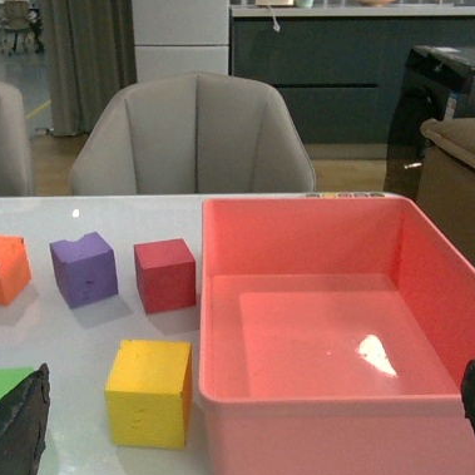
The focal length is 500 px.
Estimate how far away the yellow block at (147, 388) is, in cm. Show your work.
True span: about 8.6 cm
Edge pixels: (147, 340), (147, 446)
Span in pixels = 446 - 340 = 106 px
Distance = focal length * true span / span in pixels = 500 * 8.6 / 106 = 40.6 cm
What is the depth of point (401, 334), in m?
0.526
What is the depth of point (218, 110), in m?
1.040
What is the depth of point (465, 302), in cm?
44.6
